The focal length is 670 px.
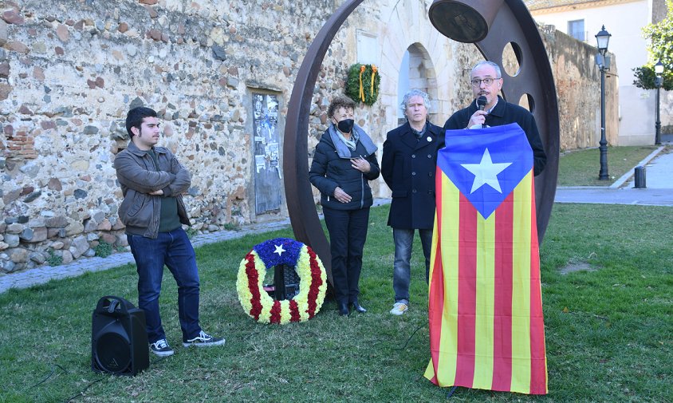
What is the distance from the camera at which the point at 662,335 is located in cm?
471

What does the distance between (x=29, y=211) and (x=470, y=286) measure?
19.4 feet

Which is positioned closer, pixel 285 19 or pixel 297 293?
pixel 297 293

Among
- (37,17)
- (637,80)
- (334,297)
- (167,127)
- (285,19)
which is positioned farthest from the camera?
(637,80)

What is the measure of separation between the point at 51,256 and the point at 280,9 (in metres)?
5.99

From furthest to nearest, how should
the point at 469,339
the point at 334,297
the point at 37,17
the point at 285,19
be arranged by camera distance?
the point at 285,19, the point at 37,17, the point at 334,297, the point at 469,339

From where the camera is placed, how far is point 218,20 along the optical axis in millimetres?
10508

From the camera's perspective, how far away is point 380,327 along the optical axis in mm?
5152

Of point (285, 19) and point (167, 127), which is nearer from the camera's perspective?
point (167, 127)

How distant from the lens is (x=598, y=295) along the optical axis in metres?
5.87

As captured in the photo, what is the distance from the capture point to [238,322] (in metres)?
5.45

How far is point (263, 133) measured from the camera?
459 inches

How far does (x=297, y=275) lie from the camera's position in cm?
573

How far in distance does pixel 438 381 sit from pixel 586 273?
11.7 feet

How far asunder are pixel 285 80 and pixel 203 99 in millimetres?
2077

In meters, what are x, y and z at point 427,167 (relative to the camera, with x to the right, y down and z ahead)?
(0.72, -0.27, 5.34)

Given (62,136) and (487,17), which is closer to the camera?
(487,17)

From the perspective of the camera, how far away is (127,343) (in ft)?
13.8

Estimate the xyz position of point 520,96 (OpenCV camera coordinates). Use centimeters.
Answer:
(177, -101, 643)

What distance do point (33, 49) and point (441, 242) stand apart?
6.02 m

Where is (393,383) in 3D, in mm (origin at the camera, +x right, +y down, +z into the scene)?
(341, 1088, 3998)

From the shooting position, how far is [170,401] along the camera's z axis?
3852mm

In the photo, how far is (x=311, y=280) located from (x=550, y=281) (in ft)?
8.34
